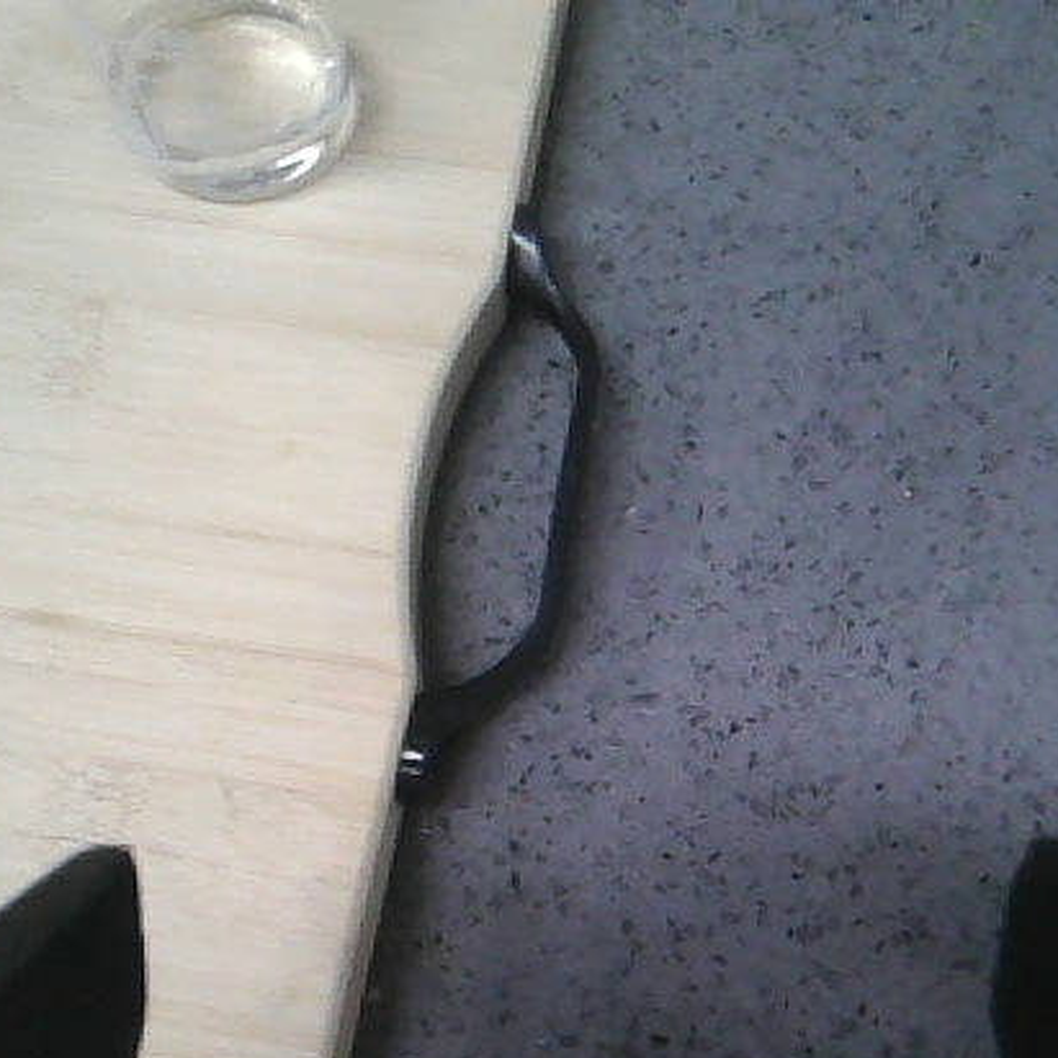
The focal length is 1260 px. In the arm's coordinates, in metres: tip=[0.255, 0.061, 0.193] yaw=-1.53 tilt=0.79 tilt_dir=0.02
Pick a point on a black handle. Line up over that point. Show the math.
Black handle: pixel (449, 709)
Where the gripper would land: (591, 1023)
Gap right in the image: about -0.021 m
Gap up in the image: about 0.045 m
Image right, in the arm's axes = (cos(yaw), sin(yaw)) = (cos(-1.53), sin(-1.53)) = (0.041, -0.999)
Image up, in the arm's axes = (-sin(yaw), cos(yaw)) = (0.999, 0.041)
Move = gap right * image right + gap up * image up = -0.021 * (0.041, -0.999) + 0.045 * (0.999, 0.041) = (0.044, 0.023) m
Target = tip + move = (0.255, 0.061) + (0.044, 0.023) = (0.299, 0.084) m
Distance to move = sqrt(0.044^2 + 0.023^2) = 0.050 m
Lined up before the move (within 0.02 m)? 0.050 >= 0.02, so no
